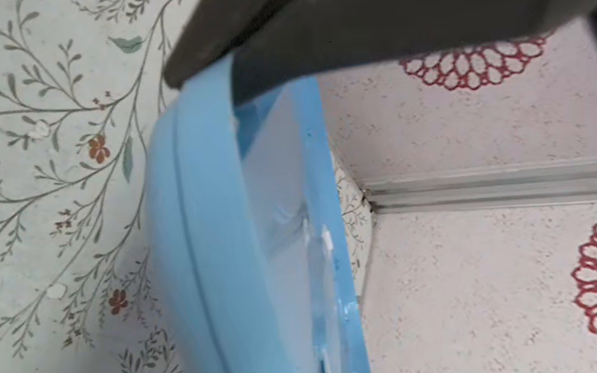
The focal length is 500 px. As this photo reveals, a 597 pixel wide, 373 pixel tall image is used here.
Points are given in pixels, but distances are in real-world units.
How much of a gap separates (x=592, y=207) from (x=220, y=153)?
25.33 inches

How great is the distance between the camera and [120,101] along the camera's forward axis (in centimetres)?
33.8

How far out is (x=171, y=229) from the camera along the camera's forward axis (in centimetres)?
7.7

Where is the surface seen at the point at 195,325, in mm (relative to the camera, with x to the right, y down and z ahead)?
(-16, 20, 78)

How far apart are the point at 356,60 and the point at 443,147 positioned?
1.966 feet

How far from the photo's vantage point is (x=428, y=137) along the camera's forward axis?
64.4 centimetres

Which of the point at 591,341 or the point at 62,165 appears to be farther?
the point at 591,341

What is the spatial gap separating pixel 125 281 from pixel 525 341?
448mm

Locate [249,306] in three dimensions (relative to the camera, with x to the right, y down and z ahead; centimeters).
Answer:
(-0.7, 1.7, 7.6)

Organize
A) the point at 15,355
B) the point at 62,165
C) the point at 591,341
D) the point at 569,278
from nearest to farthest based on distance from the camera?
the point at 15,355 → the point at 62,165 → the point at 591,341 → the point at 569,278

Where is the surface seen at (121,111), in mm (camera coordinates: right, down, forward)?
(-115, -45, 339)

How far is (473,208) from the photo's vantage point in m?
0.680

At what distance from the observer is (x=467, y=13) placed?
0.066 metres

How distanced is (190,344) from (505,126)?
1.927ft

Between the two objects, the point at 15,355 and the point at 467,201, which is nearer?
the point at 15,355

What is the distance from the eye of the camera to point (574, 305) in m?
0.549

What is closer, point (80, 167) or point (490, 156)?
point (80, 167)

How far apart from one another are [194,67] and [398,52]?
43 mm

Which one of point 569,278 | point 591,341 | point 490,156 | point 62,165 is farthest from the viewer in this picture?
point 490,156

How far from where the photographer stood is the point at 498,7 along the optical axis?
6.3cm

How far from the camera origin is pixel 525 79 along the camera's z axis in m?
0.536

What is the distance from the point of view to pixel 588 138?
0.575 m

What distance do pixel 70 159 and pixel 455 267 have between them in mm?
495
